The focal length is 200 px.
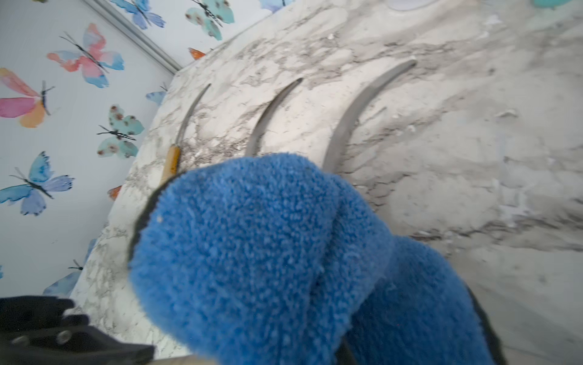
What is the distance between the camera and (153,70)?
0.667 metres

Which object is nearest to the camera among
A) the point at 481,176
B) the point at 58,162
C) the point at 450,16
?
the point at 481,176

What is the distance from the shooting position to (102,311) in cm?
37.6

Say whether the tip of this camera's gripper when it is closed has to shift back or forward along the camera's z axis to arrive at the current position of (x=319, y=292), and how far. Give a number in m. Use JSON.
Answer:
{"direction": "back", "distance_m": 0.047}

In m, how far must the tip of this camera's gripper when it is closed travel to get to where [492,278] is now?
0.121

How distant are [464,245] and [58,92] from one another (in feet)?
2.736

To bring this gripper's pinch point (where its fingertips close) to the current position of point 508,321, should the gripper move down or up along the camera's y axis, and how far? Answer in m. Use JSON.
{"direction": "down", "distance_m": 0.023}

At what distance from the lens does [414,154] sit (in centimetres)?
17.5

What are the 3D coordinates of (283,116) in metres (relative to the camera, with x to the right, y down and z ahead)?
(-0.013, -0.087, 0.290)

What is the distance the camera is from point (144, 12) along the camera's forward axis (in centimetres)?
55.3

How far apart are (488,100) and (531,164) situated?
5.5cm

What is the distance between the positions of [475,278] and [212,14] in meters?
0.677

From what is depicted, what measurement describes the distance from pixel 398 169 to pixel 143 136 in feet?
2.477

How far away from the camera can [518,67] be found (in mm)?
156

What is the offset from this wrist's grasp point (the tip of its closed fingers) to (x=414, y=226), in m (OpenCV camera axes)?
(0.089, -0.019, 0.062)

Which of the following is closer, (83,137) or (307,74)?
(307,74)

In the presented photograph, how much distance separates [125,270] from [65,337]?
0.326 m

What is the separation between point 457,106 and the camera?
17.0 centimetres

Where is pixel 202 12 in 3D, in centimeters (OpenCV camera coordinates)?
(-23.1, -40.1, 51.9)

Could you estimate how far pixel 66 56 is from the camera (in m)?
0.517

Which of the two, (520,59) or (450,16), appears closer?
(520,59)

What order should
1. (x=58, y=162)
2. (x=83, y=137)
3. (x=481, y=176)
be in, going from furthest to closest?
(x=83, y=137)
(x=58, y=162)
(x=481, y=176)

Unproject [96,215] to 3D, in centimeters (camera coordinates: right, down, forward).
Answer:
(-54.7, 8.9, 56.5)

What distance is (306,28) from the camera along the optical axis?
34.0 centimetres

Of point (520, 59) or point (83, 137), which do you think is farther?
point (83, 137)

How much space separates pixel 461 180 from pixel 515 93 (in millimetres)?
73

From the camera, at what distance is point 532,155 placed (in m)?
0.134
